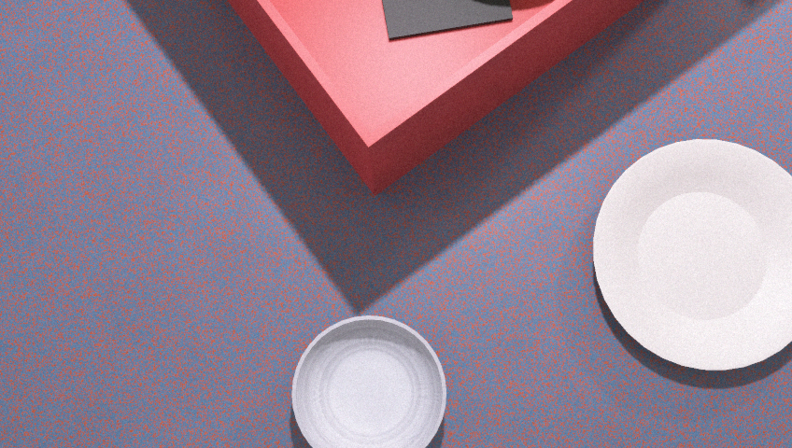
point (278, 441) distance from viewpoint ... 747mm
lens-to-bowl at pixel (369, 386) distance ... 749mm
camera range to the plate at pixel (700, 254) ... 765mm
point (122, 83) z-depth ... 792mm
